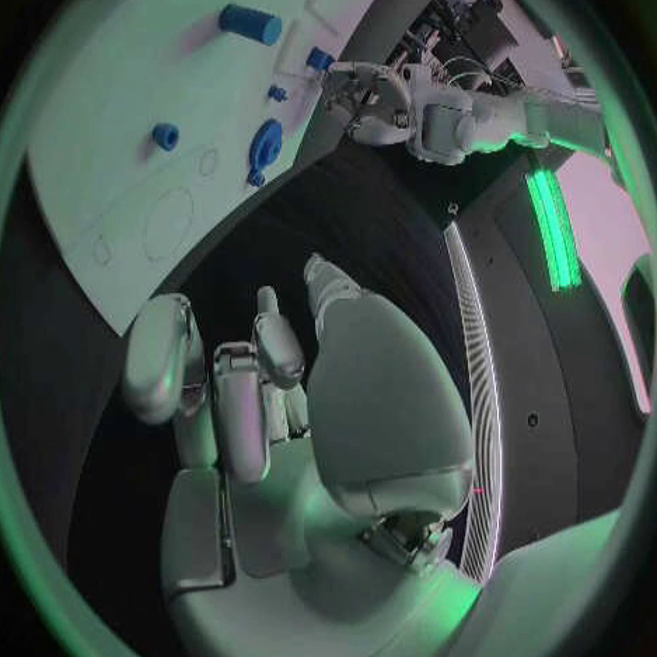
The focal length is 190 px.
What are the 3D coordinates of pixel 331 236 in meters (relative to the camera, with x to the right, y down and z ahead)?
(0.016, -0.367, 0.892)

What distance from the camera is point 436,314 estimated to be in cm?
132.9

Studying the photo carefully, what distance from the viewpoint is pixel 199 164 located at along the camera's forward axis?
127 millimetres

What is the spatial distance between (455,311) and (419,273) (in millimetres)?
667

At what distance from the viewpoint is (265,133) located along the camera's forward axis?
0.18 metres

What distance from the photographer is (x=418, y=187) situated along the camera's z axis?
226.4 cm

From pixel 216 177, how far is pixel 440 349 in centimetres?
137.9

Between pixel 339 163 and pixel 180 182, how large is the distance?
1520 mm

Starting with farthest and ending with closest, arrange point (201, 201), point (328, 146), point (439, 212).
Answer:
point (439, 212), point (328, 146), point (201, 201)

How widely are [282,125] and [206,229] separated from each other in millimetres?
166

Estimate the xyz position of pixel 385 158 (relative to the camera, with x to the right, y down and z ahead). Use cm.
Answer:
(80.2, -185.4, 212.2)

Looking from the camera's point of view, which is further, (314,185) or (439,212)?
(439,212)

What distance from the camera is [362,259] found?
3.204 ft

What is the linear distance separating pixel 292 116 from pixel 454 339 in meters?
1.68

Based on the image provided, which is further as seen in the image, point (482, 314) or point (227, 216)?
point (482, 314)

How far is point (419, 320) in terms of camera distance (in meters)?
1.13

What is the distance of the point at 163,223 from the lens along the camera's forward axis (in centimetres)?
12.3

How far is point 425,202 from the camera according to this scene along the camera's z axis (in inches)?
93.52

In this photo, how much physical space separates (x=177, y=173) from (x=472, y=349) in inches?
77.27

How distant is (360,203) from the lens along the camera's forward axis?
120.0 cm

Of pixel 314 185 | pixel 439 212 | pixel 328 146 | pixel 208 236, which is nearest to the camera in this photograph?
pixel 208 236

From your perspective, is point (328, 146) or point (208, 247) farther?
point (328, 146)

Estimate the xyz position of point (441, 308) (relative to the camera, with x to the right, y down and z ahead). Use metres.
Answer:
(0.969, -0.132, 1.443)
